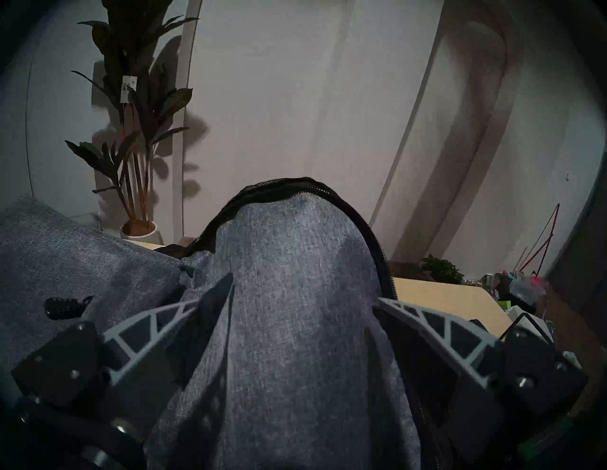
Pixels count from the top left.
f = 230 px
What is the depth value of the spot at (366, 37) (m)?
1.030 meters.
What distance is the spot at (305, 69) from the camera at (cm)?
124.1 centimeters.
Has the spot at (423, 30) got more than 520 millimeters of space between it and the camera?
Yep.
